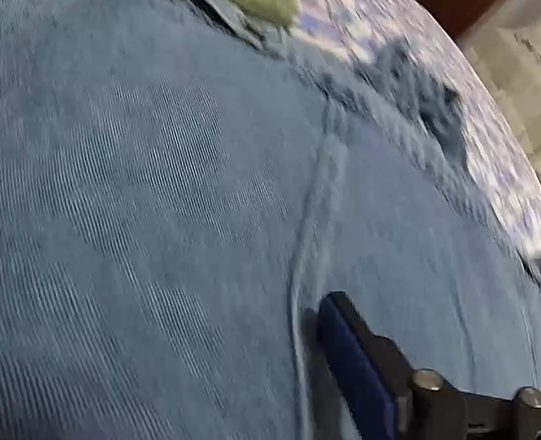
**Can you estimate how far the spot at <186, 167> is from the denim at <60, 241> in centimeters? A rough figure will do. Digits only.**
5

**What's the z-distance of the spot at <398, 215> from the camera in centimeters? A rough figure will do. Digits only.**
20

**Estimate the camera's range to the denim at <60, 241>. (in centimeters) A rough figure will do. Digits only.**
9

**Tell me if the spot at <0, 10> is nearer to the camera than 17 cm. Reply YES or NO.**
YES

